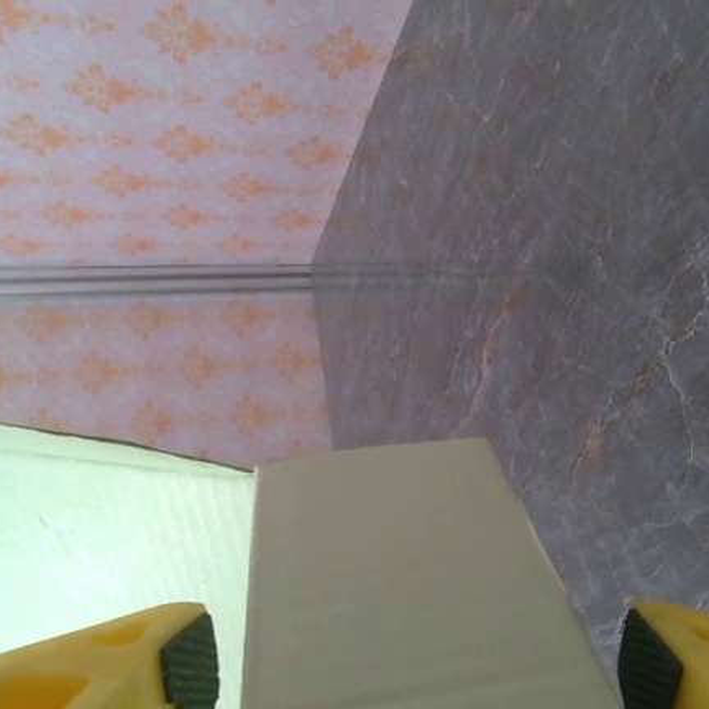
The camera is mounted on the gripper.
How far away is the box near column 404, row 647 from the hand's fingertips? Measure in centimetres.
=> 1.5
